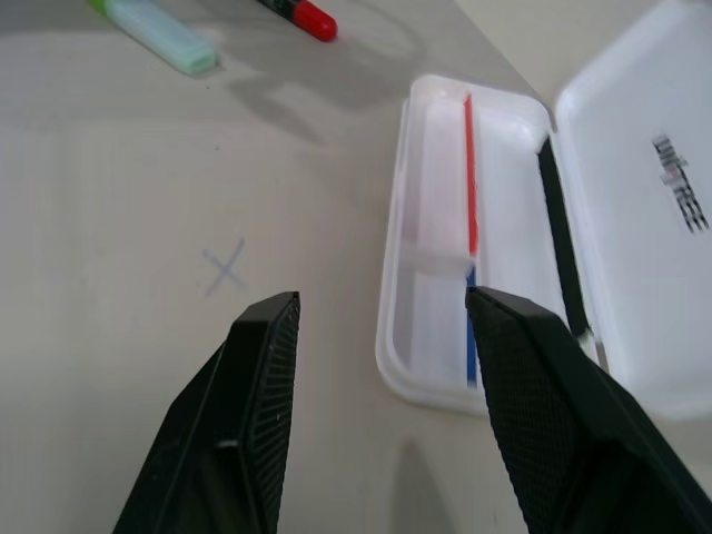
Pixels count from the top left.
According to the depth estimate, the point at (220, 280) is 19.8 cm from the camera.
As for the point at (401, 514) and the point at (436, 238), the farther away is the point at (436, 238).
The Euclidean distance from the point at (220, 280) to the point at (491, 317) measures 14.0 cm.
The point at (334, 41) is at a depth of 34.1 cm.
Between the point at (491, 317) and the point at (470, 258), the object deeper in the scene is the point at (470, 258).
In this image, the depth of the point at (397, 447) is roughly 15.6 cm.
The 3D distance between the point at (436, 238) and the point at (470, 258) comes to 2.0 cm.
